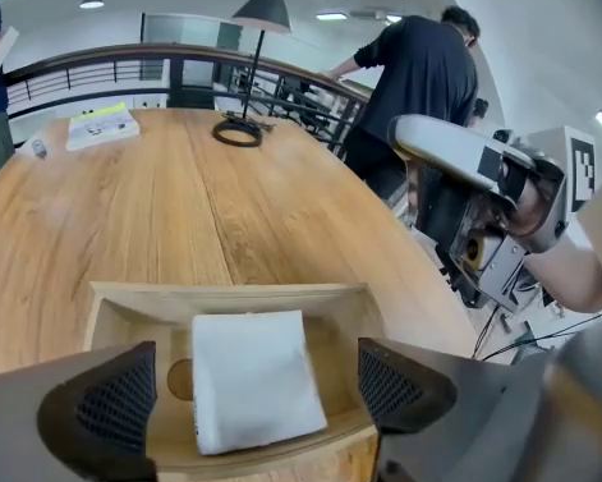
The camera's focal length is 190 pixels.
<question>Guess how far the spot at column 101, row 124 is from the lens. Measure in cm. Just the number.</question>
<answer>29.6</answer>
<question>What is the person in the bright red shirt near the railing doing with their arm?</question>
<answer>The shirt is dark, not red; they're reaching toward the railing.</answer>
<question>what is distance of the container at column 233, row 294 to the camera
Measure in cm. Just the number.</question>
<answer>13.5</answer>
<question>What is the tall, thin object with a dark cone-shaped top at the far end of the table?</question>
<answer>A lamp</answer>
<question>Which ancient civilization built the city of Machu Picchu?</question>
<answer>The Inca</answer>
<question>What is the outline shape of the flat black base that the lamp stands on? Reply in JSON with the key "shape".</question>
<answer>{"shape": "circle"}</answer>
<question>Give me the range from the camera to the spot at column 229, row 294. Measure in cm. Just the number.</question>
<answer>13.4</answer>
